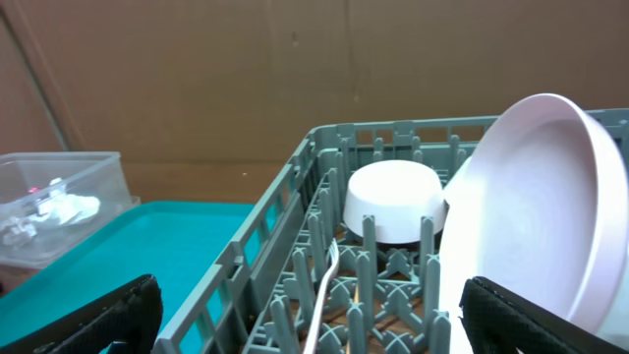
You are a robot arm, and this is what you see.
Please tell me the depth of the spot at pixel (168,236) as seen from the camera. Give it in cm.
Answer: 47.8 centimetres
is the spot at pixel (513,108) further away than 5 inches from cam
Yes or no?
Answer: yes
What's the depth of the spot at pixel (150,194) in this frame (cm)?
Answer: 63.5 centimetres
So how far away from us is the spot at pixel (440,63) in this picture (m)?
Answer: 0.518 metres
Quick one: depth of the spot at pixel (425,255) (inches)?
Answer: 11.4 inches
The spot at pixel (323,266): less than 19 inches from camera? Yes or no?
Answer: yes
